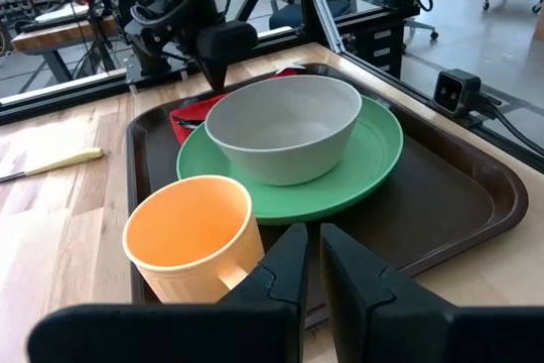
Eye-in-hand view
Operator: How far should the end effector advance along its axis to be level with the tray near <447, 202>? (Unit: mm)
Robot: 196 mm
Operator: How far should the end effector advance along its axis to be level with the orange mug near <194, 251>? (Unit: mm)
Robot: 137 mm
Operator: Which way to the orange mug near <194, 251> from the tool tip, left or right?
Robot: Left
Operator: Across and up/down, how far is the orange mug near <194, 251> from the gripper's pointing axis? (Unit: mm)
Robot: Left by 87 mm and down by 89 mm
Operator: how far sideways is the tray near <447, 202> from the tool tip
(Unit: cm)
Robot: Right by 14.6 cm
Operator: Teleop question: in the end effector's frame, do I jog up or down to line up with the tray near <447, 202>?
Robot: Down
